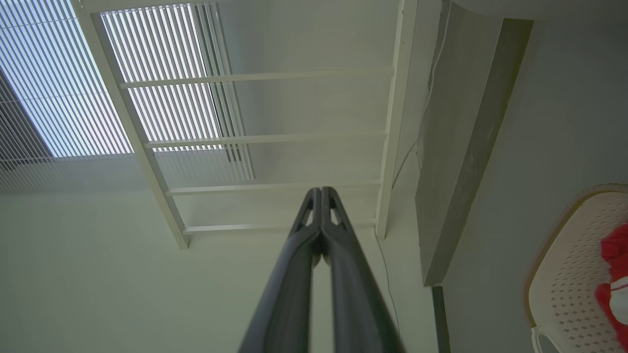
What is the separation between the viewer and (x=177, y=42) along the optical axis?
2.486 ft

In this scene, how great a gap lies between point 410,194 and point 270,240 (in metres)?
0.65

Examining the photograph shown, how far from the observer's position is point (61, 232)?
1.10 metres

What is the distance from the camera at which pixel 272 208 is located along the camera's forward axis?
1.06 metres

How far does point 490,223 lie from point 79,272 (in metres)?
1.64

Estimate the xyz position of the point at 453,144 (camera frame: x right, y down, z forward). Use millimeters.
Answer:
(429, -94, 731)

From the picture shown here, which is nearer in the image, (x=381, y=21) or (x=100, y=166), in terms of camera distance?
(x=381, y=21)

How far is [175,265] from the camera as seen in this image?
1.04 m

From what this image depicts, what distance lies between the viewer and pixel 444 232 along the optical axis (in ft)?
2.70

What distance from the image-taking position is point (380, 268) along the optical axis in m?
0.99

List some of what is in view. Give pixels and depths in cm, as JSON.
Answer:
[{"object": "basket", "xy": [569, 274], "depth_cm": 37.0}]

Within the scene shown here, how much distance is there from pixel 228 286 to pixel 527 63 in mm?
1209

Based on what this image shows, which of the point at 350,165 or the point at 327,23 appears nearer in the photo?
the point at 327,23

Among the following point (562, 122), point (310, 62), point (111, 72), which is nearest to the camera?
point (562, 122)

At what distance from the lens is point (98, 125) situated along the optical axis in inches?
41.45

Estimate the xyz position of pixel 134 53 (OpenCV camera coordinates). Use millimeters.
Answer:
(-580, -397, 759)

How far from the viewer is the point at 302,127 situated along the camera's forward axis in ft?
3.34

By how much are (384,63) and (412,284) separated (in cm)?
88.4
